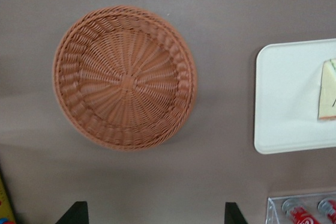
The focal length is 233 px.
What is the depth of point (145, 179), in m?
0.616
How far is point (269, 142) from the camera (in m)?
0.597
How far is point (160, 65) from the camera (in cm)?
50.5
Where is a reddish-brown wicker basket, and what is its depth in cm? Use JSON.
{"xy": [124, 76], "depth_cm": 51.1}
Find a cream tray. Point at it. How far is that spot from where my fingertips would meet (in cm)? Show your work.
Where the fingertips would meet: at (158, 205), depth ≈ 16.3 cm
Cream tray: at (282, 104), depth ≈ 56.5 cm
Ahead = object depth − fingertip depth = 56.5 − 16.3 = 40.2 cm
Right of the fingertips ≈ 27.2 cm
Down from the fingertips ≈ -11.8 cm
Straight-line distance = √(ahead² + right² + down²) = √(40.2² + 27.2² + (-11.8)²) = 50.0 cm
